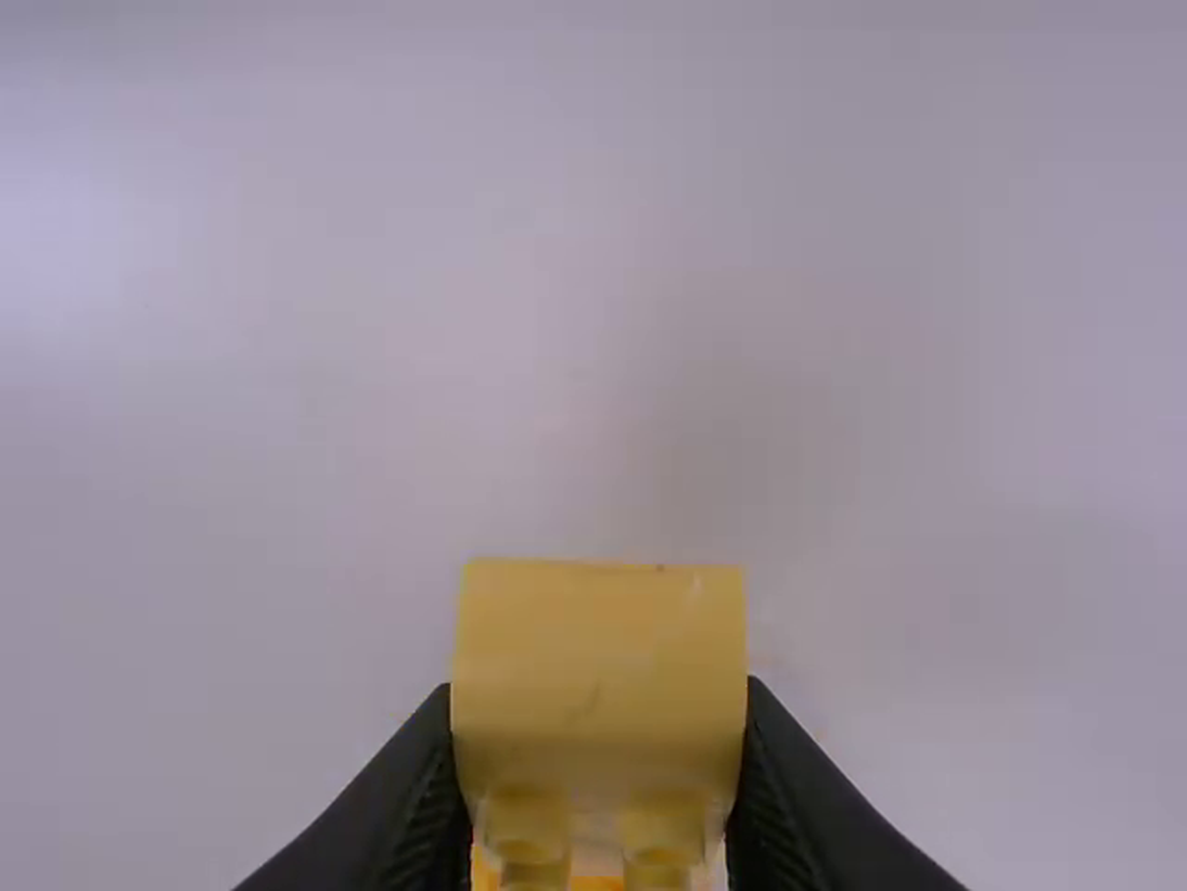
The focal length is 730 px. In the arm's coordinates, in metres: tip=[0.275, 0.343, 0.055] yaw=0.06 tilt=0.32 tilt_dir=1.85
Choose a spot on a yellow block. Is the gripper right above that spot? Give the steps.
Yellow block: at (598, 671)
Where the gripper would land: (601, 720)
Gap right in the image ≈ 0.001 m
Gap up in the image ≈ 0.013 m
Image right, in the arm's axes = (cos(yaw), sin(yaw)) = (cos(0.06), sin(0.06)) = (0.998, 0.060)
Image up, in the arm's axes = (-sin(yaw), cos(yaw)) = (-0.060, 0.998)
Move = gap right * image right + gap up * image up = 0.001 * (0.998, 0.060) + 0.013 * (-0.060, 0.998) = (0.000, 0.013) m
New position = tip + move = (0.275, 0.343) + (0.000, 0.013) = (0.275, 0.356) m
Distance to move = sqrt(0.000^2 + 0.013^2) = 0.013 m
Lined up (within 0.02 m)? 0.013 < 0.02, so yes
